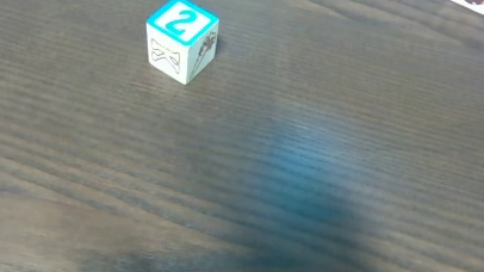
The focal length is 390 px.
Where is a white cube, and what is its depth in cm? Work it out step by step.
Position in the image: (181, 26)
Opposite edges: (147, 20), (213, 57)
Size in the image = sqrt((213 - 147)**2 + (57 - 20)**2) = 76 px
Real size ~ 4.3 cm
Depth = focal length * real size / size in the image = 390 * 4.3 / 76 = 22.1 cm
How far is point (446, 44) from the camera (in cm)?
26.8
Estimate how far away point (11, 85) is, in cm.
21.7
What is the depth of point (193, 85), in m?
0.23
